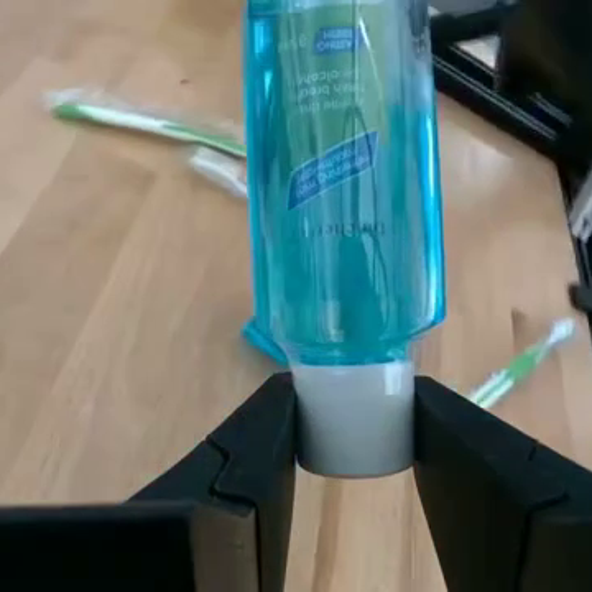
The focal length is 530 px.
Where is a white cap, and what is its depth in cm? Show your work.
Pixel: (356, 397)
Edges: (352, 366), (357, 476)
Apparent size = √((357 − 352)² + (476 − 366)²) = 110 px
Real size ≈ 2.0 cm
Distance = focal length × real size ÷ apparent size = 530 × 2.0 ÷ 110 = 9.6 cm
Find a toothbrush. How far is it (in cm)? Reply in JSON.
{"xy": [513, 375], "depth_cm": 37.3}
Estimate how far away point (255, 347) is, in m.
0.29
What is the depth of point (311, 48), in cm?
8.7
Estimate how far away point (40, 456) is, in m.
0.22
